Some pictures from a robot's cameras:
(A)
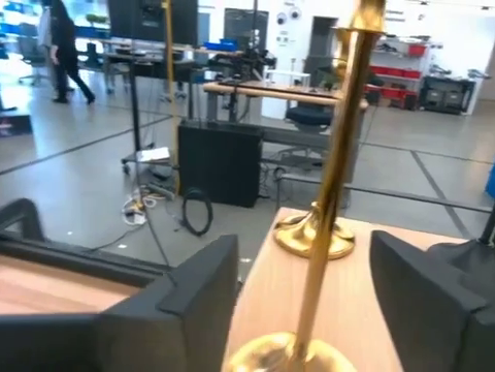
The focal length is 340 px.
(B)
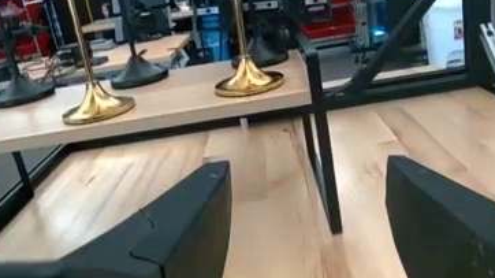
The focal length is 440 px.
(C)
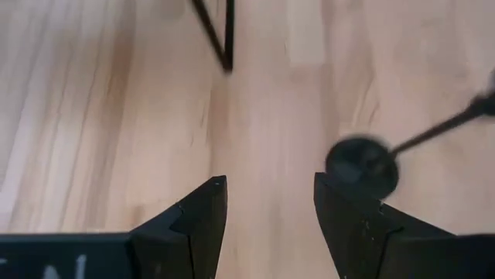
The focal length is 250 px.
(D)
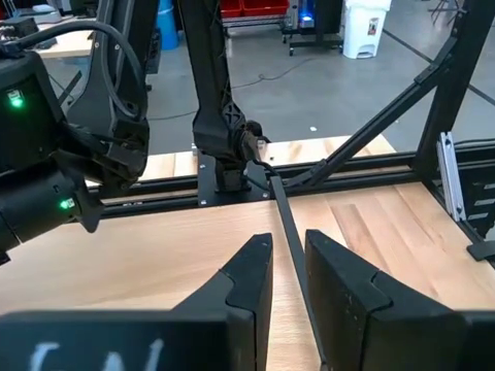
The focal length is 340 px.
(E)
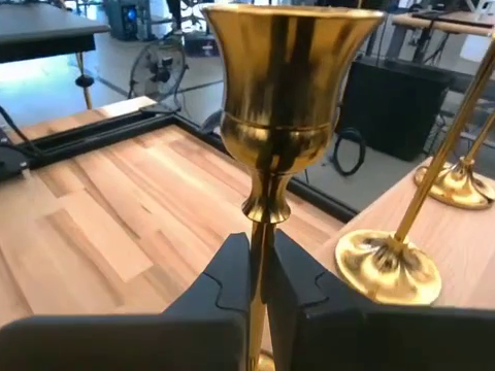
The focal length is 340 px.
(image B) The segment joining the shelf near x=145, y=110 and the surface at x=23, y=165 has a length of 37 cm.
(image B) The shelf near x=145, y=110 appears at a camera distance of 41 cm.
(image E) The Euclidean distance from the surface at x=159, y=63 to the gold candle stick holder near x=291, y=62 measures 282 cm.
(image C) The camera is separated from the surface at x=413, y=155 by 25 cm.
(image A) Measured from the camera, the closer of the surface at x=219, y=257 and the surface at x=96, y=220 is the surface at x=219, y=257.
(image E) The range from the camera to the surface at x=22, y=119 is 245 cm.
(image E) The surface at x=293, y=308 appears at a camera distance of 7 cm.
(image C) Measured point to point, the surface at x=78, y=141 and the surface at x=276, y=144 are 24 cm apart.
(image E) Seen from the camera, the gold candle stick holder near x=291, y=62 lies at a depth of 7 cm.
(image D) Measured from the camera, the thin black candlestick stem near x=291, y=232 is 30 cm away.
